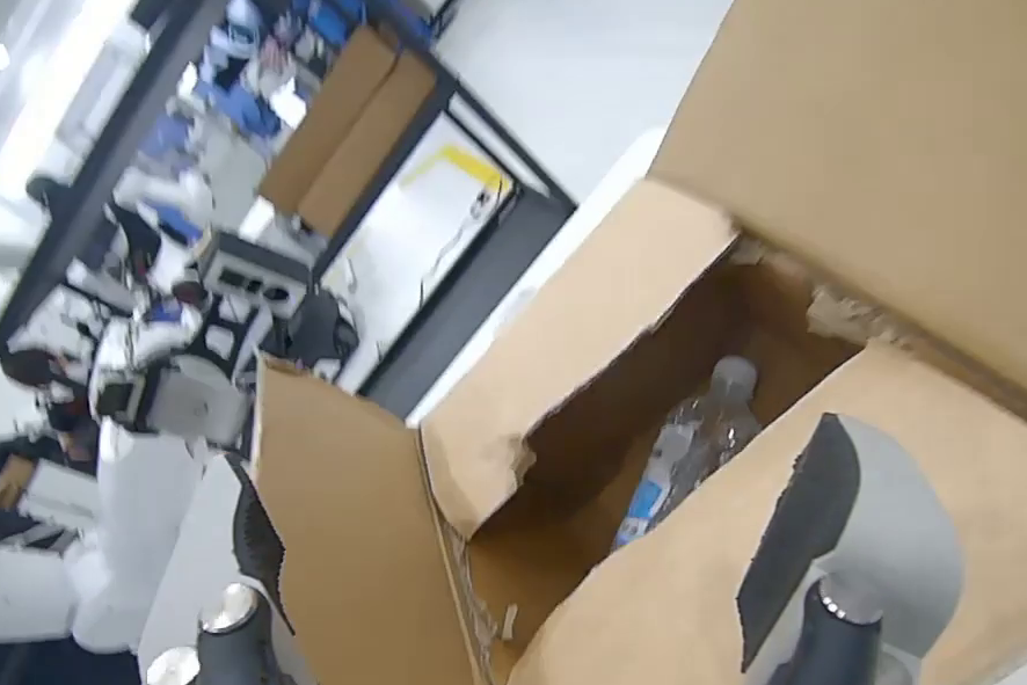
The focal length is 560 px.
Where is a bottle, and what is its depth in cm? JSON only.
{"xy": [706, 432], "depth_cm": 36.8}
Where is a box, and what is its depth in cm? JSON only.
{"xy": [1005, 219], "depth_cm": 17.0}
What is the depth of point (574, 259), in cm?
35.2
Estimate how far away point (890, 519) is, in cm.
7.5
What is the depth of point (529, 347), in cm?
34.4
